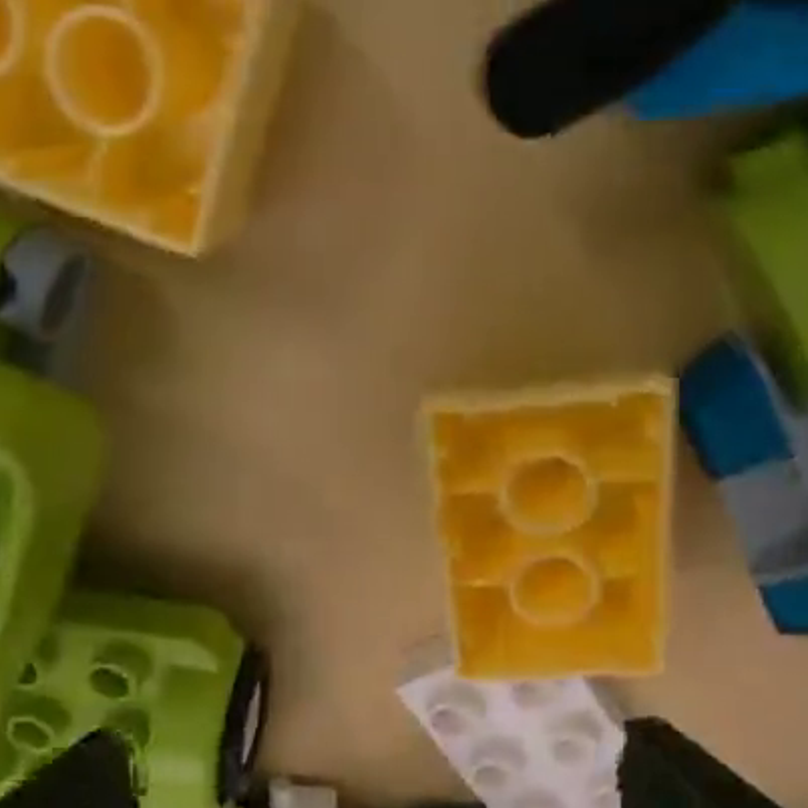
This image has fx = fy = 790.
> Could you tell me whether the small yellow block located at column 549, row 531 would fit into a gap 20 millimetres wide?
no
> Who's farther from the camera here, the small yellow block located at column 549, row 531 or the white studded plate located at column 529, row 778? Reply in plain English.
In this photo, of the small yellow block located at column 549, row 531 and the white studded plate located at column 529, row 778, the more distant one is the white studded plate.
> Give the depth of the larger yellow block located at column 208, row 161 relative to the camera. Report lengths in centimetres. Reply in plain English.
The larger yellow block located at column 208, row 161 has a depth from the camera of 9.8 centimetres.
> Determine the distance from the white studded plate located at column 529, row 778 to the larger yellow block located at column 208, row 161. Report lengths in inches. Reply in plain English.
The white studded plate located at column 529, row 778 and the larger yellow block located at column 208, row 161 sit about 5.0 inches from each other.
